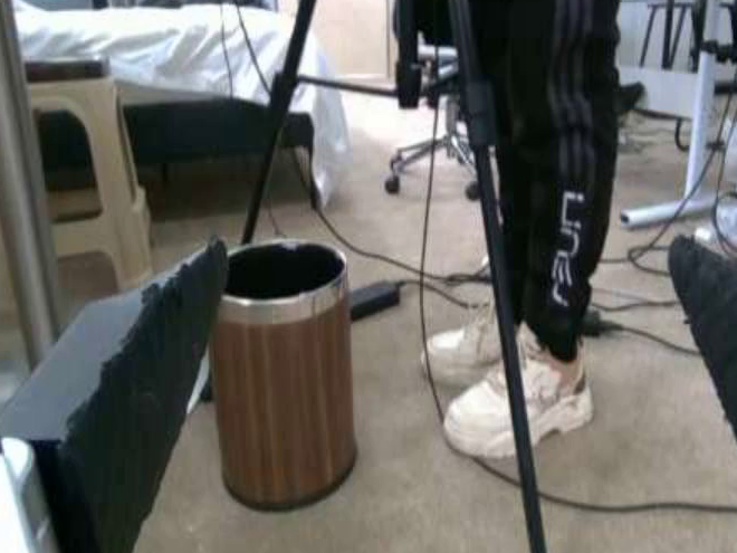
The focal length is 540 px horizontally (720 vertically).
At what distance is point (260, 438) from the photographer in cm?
78.9

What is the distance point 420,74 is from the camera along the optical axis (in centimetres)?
83.8

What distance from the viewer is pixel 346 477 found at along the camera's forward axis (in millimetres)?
862

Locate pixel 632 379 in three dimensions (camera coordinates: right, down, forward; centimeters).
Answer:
(50.8, 14.8, 101.6)

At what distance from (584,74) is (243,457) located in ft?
2.10

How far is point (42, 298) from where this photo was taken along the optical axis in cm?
100.7

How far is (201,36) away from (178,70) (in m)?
0.12

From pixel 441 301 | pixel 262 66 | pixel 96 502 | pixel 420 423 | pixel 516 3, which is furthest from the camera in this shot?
pixel 262 66

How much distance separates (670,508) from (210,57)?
1734mm

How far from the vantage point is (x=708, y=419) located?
2.960 ft

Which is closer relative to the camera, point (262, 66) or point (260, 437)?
point (260, 437)

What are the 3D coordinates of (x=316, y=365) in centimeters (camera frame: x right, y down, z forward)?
(-7.4, 9.3, 77.7)

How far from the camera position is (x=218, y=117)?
2004mm

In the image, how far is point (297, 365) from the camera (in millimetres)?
763

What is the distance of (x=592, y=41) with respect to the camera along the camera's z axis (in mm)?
725

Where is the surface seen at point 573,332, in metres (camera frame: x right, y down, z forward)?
(0.332, 0.067, 0.864)

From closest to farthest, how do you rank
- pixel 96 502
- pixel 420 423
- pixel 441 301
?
pixel 96 502, pixel 420 423, pixel 441 301

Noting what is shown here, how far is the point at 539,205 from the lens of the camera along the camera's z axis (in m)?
0.81

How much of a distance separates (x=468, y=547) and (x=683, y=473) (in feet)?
1.18

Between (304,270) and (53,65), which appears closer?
(304,270)

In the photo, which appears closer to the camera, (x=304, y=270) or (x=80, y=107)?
(x=304, y=270)

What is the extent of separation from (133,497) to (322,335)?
678 mm

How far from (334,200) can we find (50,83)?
94.5cm
